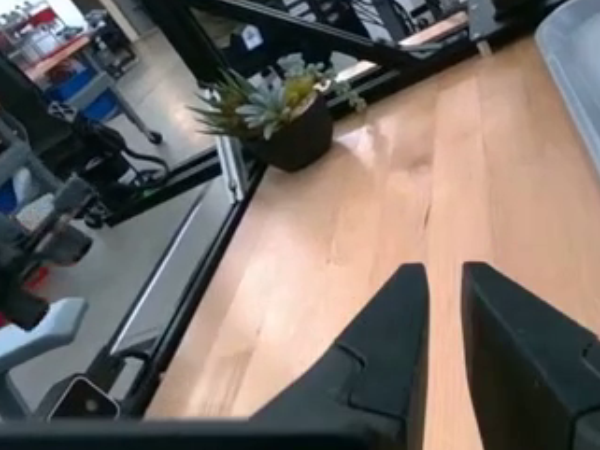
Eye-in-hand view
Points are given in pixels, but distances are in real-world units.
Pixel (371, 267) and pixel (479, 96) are 23.8 centimetres apart.
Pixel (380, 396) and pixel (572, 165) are 39.2 centimetres apart.
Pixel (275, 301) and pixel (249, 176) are 28.6 centimetres apart.
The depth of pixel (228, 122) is 68.2 centimetres.
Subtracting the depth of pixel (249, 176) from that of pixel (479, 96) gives -17.6 centimetres.
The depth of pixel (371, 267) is 45.4 centimetres.
